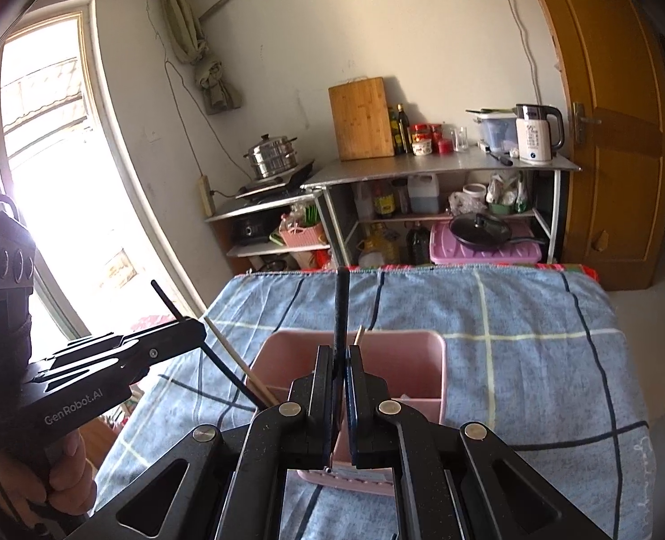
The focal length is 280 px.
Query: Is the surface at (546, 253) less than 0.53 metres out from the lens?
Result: No
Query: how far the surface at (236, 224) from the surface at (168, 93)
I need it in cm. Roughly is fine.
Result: 93 centimetres
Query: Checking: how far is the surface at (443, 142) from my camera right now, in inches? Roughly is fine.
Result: 46 inches
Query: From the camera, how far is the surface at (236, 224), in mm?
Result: 1582 millimetres
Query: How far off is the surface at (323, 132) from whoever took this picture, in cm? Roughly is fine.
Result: 145 centimetres
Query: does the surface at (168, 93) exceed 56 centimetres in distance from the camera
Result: Yes
